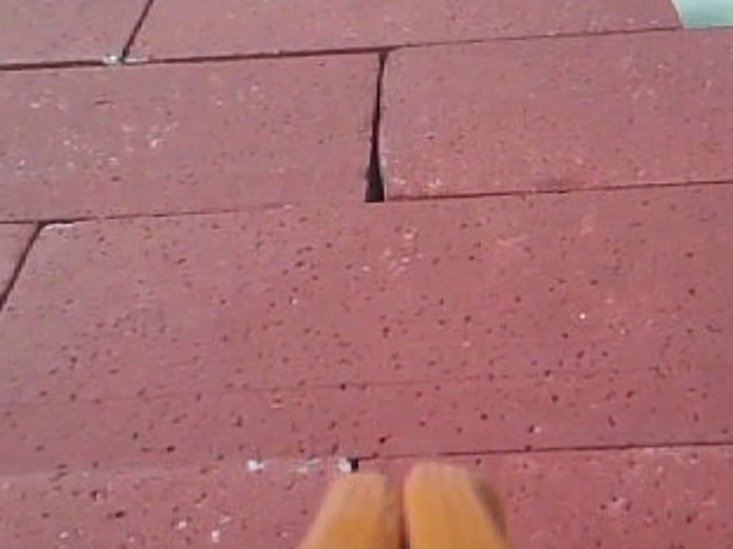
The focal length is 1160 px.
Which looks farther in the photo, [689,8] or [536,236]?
[689,8]

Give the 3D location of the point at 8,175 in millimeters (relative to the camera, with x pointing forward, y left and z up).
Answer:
(428, 130, 36)

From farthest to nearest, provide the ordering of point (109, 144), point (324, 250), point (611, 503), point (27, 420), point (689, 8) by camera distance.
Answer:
point (689, 8) → point (109, 144) → point (324, 250) → point (27, 420) → point (611, 503)

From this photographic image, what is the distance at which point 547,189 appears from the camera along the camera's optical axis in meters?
0.387

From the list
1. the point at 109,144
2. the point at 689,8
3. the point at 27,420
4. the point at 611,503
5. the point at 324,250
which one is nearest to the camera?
the point at 611,503

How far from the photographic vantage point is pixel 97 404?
323 mm

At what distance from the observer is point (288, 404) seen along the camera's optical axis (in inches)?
12.41

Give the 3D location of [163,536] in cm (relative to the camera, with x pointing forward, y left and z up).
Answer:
(28.1, 4.8, -6.2)

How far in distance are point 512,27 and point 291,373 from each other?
0.752 ft

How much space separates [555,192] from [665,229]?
0.041 m

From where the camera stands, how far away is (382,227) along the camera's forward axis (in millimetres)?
377

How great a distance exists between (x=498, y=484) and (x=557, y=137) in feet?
0.551

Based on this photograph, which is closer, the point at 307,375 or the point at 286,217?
the point at 307,375

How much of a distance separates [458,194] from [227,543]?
157 millimetres

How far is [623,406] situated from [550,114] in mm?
157

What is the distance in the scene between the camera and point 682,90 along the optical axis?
17.00 inches

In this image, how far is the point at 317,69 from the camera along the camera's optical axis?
1.561ft

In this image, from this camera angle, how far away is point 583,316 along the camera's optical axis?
331 mm

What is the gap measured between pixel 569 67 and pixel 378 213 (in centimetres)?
12.2

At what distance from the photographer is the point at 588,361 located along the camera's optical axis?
31.7 centimetres

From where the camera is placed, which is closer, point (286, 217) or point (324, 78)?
point (286, 217)

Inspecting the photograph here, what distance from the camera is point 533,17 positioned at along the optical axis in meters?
0.496

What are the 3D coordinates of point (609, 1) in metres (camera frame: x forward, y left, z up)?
(0.502, -0.106, 0.120)
